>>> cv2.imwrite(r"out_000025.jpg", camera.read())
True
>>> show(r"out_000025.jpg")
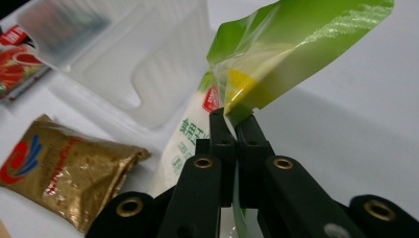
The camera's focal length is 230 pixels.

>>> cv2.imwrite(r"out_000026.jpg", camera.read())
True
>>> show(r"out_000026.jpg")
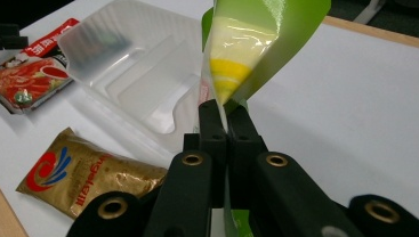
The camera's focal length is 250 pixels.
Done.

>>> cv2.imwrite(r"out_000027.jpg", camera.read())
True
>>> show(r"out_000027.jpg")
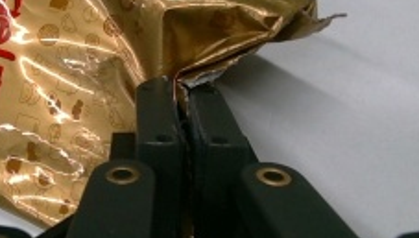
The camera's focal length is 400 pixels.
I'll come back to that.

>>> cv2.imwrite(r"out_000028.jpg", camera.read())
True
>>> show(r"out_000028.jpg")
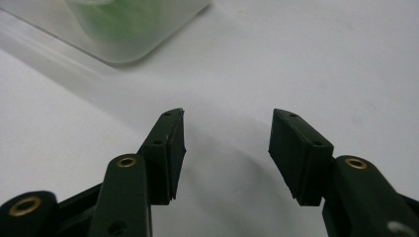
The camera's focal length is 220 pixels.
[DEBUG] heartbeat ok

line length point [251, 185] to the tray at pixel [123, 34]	114 millimeters
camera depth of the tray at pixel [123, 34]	129 millimeters
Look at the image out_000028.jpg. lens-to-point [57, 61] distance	155 millimeters
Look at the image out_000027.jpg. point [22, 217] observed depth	91 millimeters
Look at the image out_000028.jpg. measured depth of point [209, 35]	180 millimeters
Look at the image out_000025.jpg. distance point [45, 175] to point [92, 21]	257 millimeters
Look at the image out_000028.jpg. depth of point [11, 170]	108 millimeters
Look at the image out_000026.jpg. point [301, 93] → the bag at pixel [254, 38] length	261 millimeters
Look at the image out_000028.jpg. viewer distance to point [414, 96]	152 millimeters
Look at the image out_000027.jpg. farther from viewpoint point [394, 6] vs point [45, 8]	Point [394, 6]
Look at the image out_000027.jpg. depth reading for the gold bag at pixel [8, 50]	93 millimeters
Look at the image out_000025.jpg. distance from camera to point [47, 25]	314 millimeters
